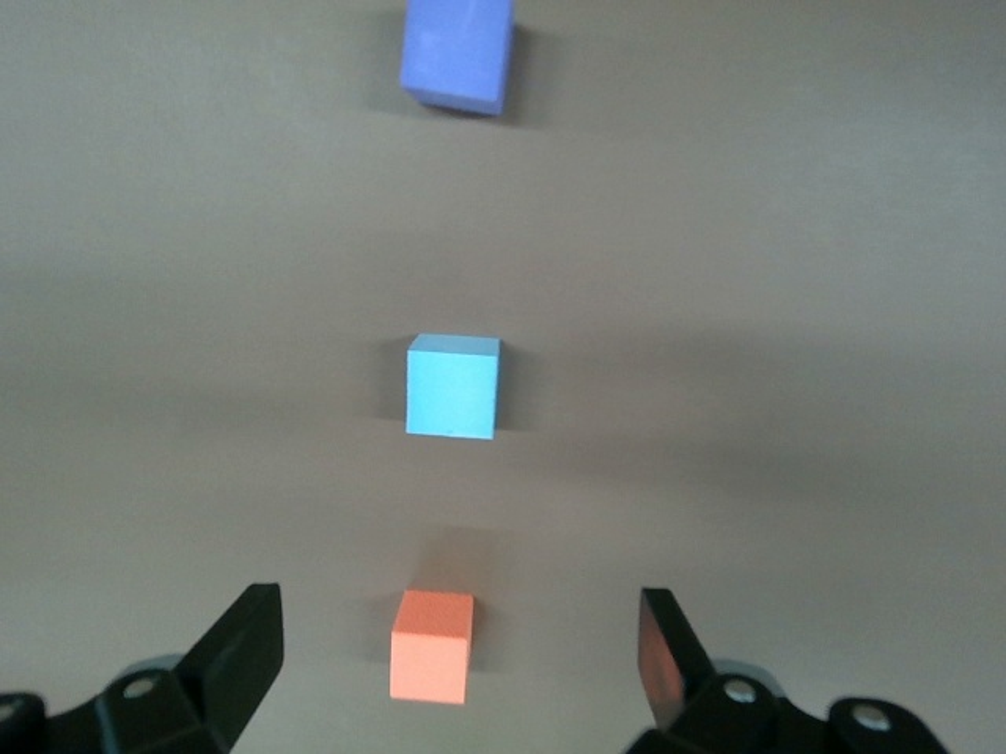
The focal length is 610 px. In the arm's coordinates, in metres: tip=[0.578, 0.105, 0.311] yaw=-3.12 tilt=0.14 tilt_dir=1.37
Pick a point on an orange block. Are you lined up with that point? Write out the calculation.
Orange block: at (431, 635)
Where the gripper would land: (498, 370)
Offset right in the image ≈ -0.057 m
Offset up in the image ≈ -0.217 m
Image right, in the arm's axes = (cos(yaw), sin(yaw)) = (cos(-3.12), sin(-3.12)) = (-1.000, -0.022)
Image up, in the arm's axes = (-sin(yaw), cos(yaw)) = (0.022, -1.000)
Move = offset right · image right + offset up · image up = -0.057 · (-1.000, -0.022) + (-0.217) · (0.022, -1.000) = (0.052, 0.218) m
Target = tip + move = (0.578, 0.105) + (0.052, 0.218) = (0.630, 0.323) m
Distance to move = √(0.052² + 0.218²) = 0.224 m
Lined up (within 0.02 m)? 0.224 ≥ 0.02, so no
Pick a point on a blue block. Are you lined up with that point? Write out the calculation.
Blue block: at (456, 54)
Where the gripper would land: (498, 370)
Offset right in the image ≈ -0.023 m
Offset up in the image ≈ 0.198 m
Image right, in the arm's axes = (cos(yaw), sin(yaw)) = (cos(-3.12), sin(-3.12)) = (-1.000, -0.022)
Image up, in the arm's axes = (-sin(yaw), cos(yaw)) = (0.022, -1.000)
Move = offset right · image right + offset up · image up = -0.023 · (-1.000, -0.022) + 0.198 · (0.022, -1.000) = (0.027, -0.197) m
Target = tip + move = (0.578, 0.105) + (0.027, -0.197) = (0.605, -0.092) m
Distance to move = √(0.027² + (-0.197)²) = 0.199 m
Lined up (within 0.02 m)? 0.199 ≥ 0.02, so no
